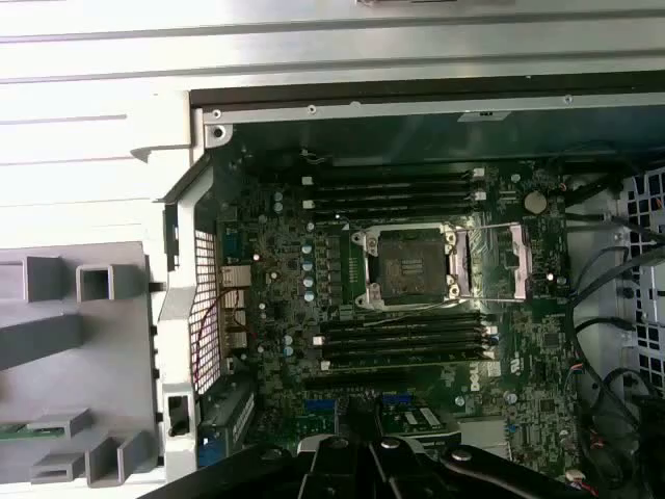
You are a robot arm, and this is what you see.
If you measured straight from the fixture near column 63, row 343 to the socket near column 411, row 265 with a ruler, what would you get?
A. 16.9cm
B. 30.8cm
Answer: B. 30.8cm
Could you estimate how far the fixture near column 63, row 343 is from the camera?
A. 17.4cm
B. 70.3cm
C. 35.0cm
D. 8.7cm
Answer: C. 35.0cm
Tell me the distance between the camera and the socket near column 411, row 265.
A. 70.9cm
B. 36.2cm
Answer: B. 36.2cm
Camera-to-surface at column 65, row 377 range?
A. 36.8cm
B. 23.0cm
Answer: A. 36.8cm
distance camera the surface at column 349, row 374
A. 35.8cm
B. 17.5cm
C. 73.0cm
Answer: A. 35.8cm
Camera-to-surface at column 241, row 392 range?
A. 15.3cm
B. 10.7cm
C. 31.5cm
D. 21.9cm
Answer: C. 31.5cm
